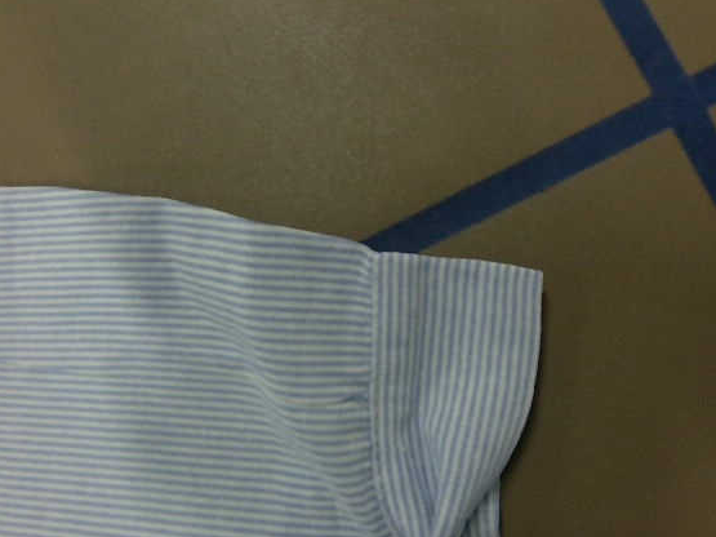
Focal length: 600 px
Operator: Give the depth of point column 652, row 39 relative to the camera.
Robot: about 161 mm
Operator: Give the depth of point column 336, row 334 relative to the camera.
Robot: about 161 mm
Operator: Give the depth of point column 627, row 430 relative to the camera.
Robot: about 155 mm
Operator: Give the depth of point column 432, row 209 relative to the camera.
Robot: about 166 mm
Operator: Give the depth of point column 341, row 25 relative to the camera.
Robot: about 175 mm
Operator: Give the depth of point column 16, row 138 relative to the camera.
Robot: about 187 mm
